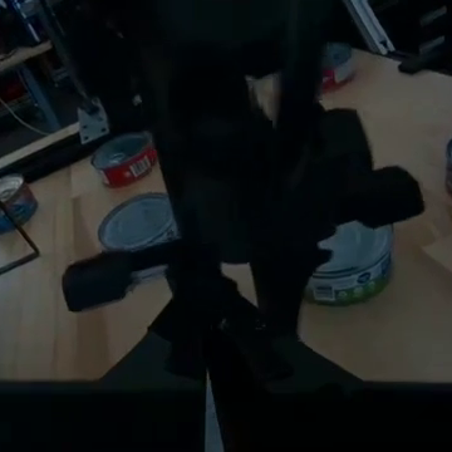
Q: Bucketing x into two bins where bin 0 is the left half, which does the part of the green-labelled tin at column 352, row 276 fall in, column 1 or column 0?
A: Column 1.
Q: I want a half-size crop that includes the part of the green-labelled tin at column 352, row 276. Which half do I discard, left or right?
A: Left.
